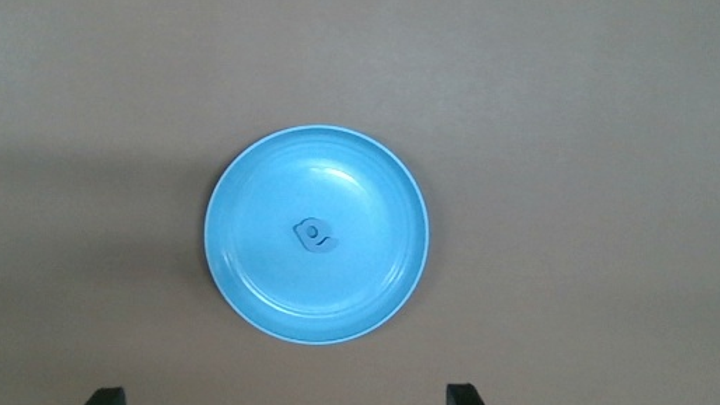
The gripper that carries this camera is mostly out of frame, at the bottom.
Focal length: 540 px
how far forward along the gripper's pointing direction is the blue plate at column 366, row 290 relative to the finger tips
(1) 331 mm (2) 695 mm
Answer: (1)
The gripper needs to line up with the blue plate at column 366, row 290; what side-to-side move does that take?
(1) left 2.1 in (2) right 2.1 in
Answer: (2)
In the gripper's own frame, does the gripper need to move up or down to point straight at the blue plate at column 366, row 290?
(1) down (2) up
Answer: (1)
